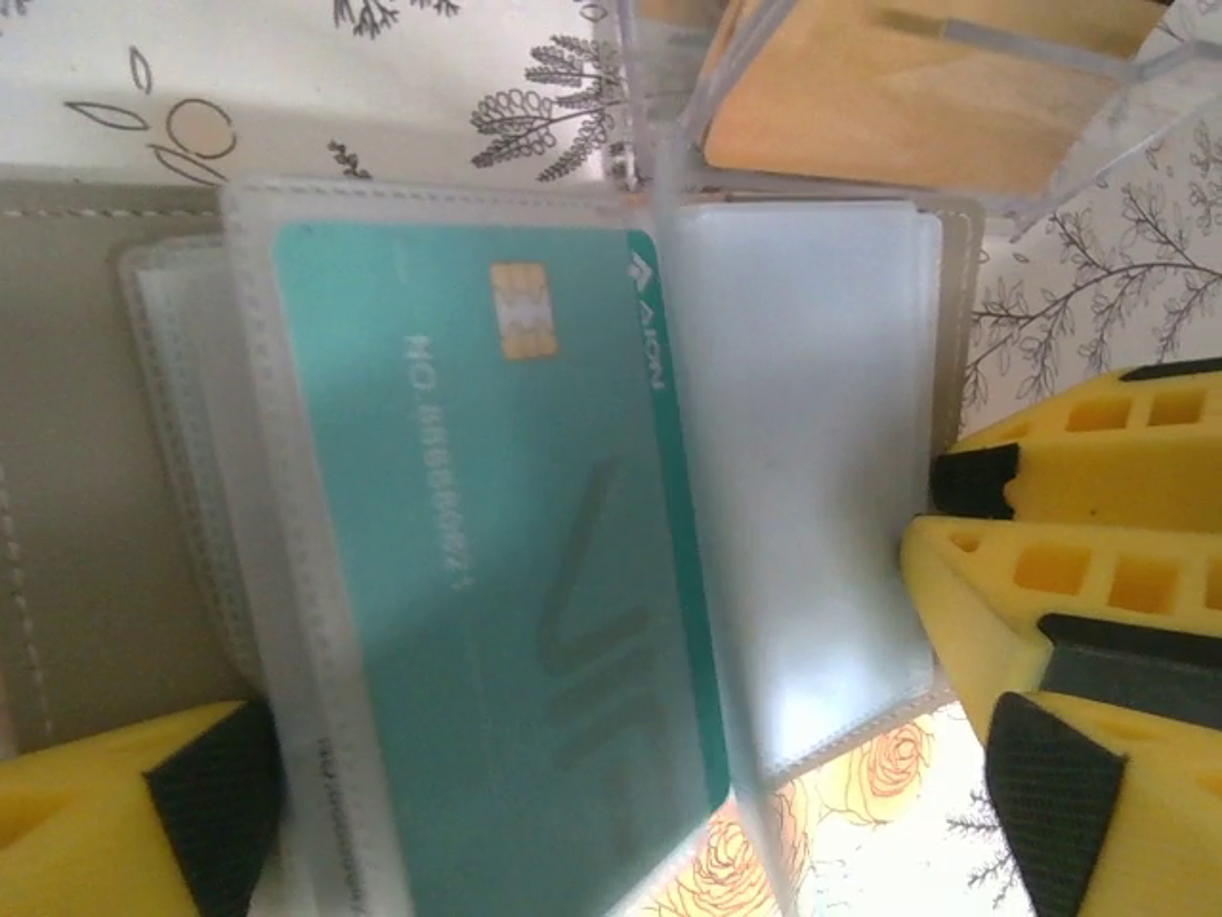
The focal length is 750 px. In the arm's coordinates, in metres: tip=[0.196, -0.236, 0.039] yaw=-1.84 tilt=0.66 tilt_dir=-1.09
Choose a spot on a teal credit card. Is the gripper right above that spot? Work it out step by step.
Teal credit card: at (485, 377)
Spot straight below the gripper: (604, 713)
Offset right in the image ~ -0.017 m
Offset up in the image ~ 0.045 m
Image right, in the arm's axes = (cos(yaw), sin(yaw)) = (cos(-1.84), sin(-1.84)) = (-0.266, -0.964)
Image up, in the arm's axes = (-sin(yaw), cos(yaw)) = (0.964, -0.266)
Move = offset right * image right + offset up * image up = -0.017 * (-0.266, -0.964) + 0.045 * (0.964, -0.266) = (0.048, 0.004) m
Goal = tip + move = (0.196, -0.236) + (0.048, 0.004) = (0.244, -0.232) m
Distance to move = sqrt(0.048**2 + 0.004**2) = 0.048 m
Lined up (within 0.02 m)? 0.048 >= 0.02, so no
